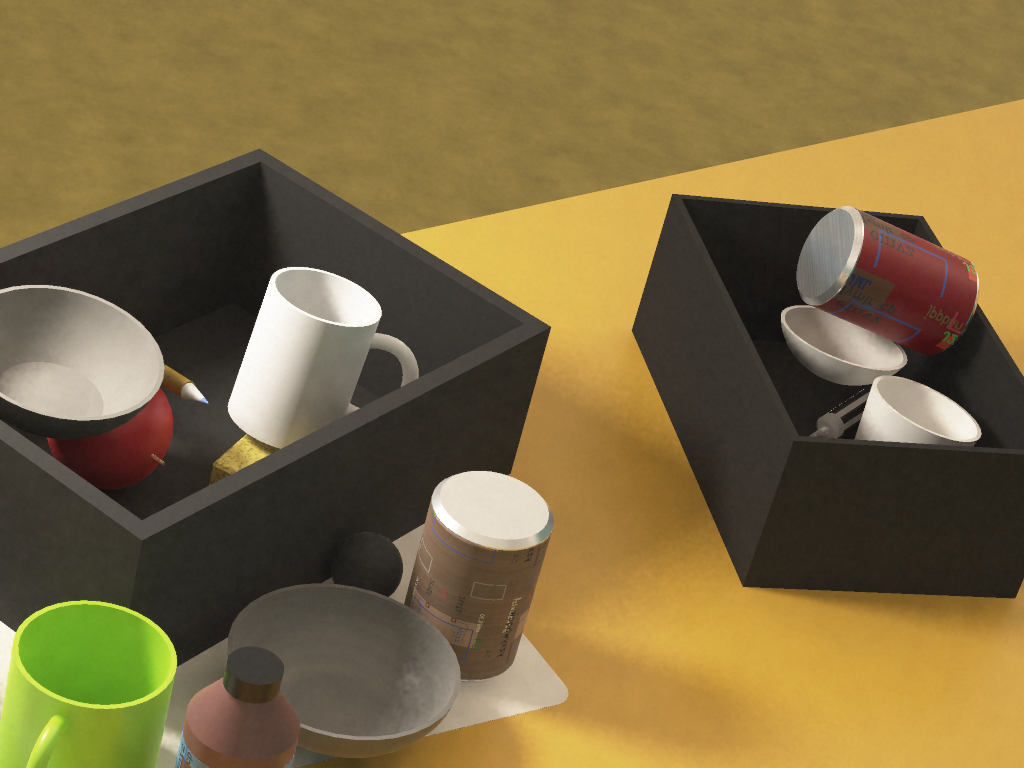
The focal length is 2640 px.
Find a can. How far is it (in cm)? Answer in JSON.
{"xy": [480, 567], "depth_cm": 153.9}
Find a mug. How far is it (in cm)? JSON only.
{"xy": [308, 355], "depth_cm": 162.7}
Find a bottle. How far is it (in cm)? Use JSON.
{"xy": [241, 717], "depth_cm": 136.6}
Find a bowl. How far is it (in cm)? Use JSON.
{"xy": [353, 666], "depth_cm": 157.3}
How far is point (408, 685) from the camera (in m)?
1.560
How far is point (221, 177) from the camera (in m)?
1.784
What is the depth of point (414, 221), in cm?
333.5
